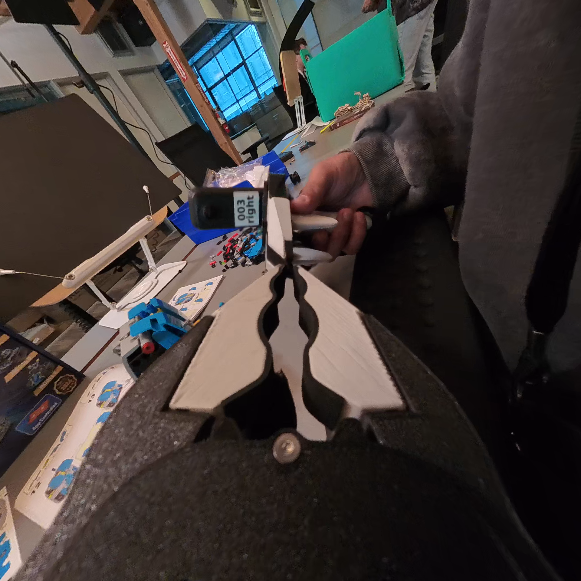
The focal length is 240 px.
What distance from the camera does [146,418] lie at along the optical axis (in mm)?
61

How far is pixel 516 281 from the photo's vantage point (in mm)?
128

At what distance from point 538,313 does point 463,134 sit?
0.207 m

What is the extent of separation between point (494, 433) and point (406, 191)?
23.4 cm

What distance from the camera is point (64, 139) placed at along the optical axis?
0.502 metres

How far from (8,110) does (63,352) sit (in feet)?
10.611

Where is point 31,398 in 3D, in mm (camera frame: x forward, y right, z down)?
(368, -391, 163)

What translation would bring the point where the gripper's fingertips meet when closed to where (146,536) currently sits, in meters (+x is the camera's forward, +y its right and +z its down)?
(-0.112, -0.024, 0.055)

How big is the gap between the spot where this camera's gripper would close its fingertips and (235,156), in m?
4.866

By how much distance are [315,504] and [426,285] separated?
211mm

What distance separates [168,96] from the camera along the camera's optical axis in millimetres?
4839

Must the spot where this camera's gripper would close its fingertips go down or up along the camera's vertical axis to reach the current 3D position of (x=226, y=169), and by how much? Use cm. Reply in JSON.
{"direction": "up", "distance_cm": 30.8}

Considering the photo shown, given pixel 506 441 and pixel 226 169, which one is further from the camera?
pixel 226 169

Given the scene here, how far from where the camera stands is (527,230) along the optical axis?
11.5cm

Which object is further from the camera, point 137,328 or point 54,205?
point 54,205

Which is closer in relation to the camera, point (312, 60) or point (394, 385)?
point (394, 385)

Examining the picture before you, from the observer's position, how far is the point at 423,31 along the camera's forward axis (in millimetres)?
1147

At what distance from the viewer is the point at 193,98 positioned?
376.9cm

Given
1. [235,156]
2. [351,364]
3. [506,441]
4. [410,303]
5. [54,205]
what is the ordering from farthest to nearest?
[235,156]
[54,205]
[410,303]
[506,441]
[351,364]

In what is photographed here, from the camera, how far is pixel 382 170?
256 millimetres

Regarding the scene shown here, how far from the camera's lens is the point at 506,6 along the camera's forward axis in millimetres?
108

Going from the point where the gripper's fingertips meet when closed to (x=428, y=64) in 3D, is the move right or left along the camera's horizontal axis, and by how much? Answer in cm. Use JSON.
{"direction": "right", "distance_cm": 67.8}

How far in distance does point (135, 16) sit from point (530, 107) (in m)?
6.554

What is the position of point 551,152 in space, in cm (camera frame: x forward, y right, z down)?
(10.1, 10.8, -5.7)

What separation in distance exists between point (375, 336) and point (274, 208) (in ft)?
0.439

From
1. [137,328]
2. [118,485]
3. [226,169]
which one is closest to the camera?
[118,485]

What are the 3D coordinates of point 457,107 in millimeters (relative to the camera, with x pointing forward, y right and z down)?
(230, 157, -173)
